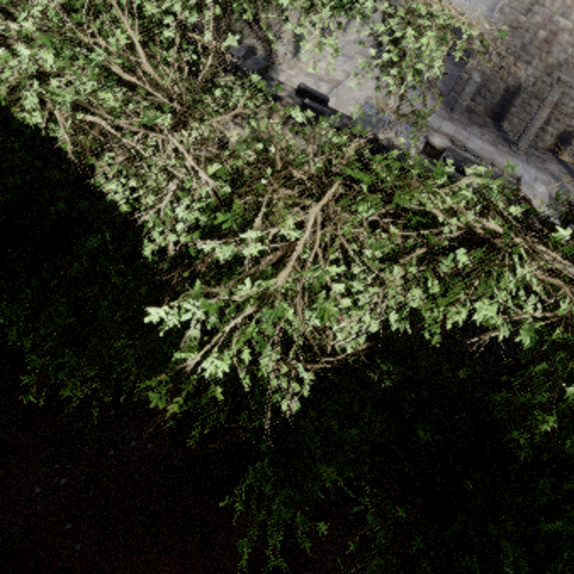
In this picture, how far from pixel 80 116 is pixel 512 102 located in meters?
26.8

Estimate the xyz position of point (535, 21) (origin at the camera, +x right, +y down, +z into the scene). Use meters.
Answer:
(11.72, -12.60, 23.60)

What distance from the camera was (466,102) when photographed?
24361 millimetres

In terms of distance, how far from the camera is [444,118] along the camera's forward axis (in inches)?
964

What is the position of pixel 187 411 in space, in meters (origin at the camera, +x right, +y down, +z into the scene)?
(-2.06, 2.58, 12.11)

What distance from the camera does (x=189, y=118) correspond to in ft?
16.0

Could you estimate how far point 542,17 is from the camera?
2340 cm

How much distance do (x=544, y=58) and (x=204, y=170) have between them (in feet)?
84.1

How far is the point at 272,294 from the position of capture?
3.02 metres

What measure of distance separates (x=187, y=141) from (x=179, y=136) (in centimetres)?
26

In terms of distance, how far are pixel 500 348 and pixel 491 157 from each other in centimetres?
1383

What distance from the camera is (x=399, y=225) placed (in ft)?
13.0

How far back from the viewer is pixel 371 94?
75.4ft

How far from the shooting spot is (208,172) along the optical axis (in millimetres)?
4727

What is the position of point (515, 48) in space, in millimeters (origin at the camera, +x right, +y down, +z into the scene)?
(11117, -11683, 24583)

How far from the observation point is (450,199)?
3.98m

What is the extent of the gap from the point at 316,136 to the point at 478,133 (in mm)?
23161

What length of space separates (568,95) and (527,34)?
11.9ft
